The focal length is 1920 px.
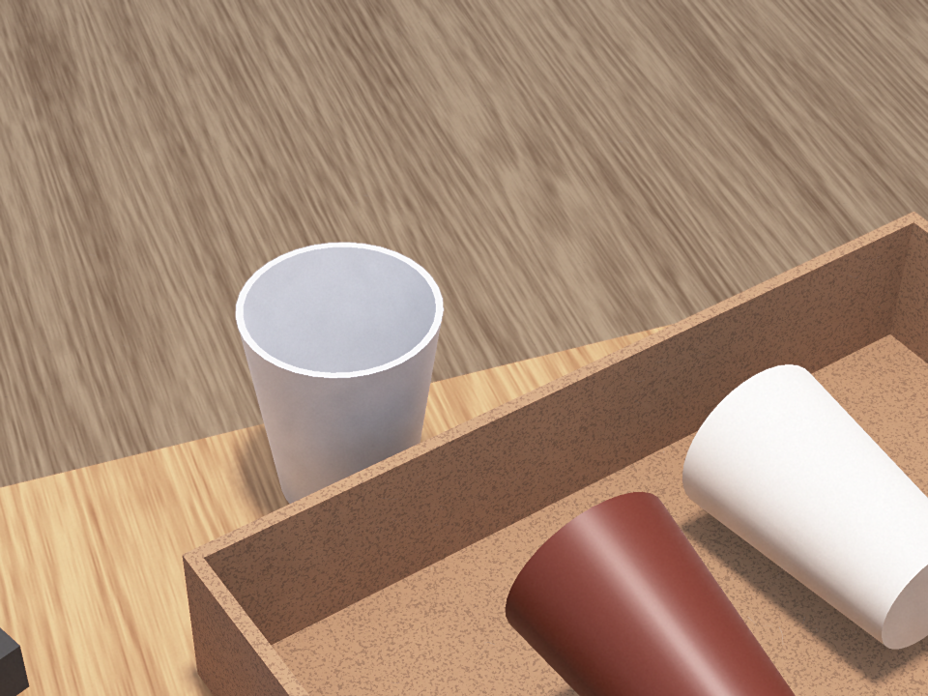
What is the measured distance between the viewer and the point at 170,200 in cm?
231.5

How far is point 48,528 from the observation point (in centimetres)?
87.4

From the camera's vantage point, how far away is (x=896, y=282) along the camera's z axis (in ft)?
3.114

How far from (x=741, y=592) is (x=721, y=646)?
15.8 centimetres

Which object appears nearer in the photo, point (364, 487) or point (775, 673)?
point (775, 673)

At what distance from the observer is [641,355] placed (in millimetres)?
857

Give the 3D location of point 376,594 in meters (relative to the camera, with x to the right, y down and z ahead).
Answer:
(-0.038, 0.108, 0.843)

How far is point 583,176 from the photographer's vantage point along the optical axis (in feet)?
7.741

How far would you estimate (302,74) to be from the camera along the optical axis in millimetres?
2518

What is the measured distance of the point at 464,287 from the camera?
2200 millimetres

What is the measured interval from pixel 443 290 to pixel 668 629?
4.974ft

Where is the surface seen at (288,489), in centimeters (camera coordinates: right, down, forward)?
(-8.0, 6.5, 87.6)

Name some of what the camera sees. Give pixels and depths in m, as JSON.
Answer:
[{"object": "cup", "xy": [817, 500], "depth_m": 0.799}]

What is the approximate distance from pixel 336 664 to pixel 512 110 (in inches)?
67.31

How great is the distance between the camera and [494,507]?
2.818 ft

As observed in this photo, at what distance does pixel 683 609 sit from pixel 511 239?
1.586 m

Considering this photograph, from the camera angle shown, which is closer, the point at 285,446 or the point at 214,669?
the point at 214,669

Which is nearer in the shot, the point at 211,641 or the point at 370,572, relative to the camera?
the point at 211,641
